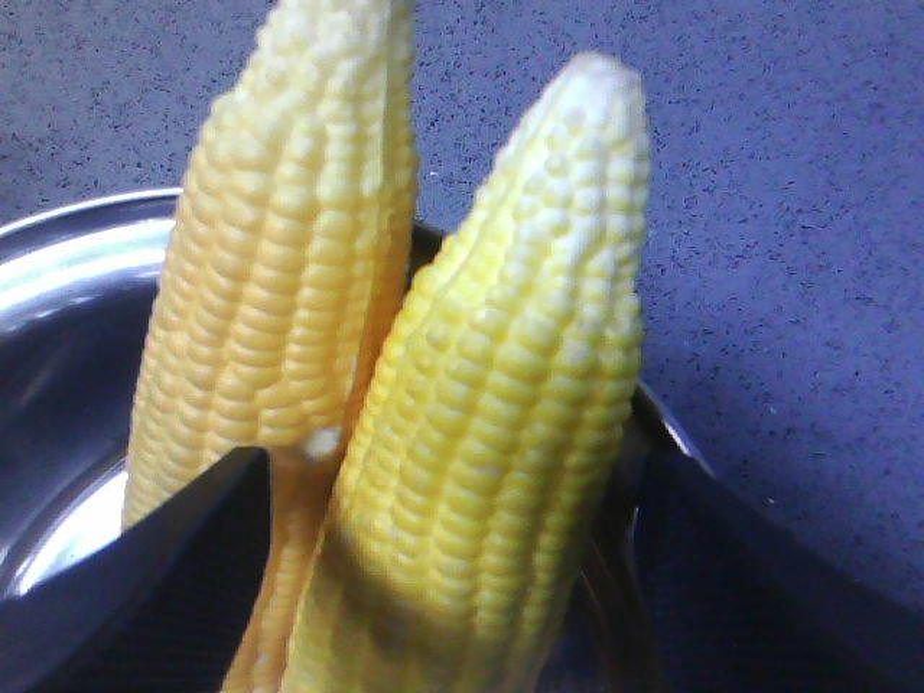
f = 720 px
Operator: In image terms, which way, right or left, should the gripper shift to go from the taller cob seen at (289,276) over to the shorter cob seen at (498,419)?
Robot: right
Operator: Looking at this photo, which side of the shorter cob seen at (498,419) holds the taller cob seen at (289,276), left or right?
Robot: left
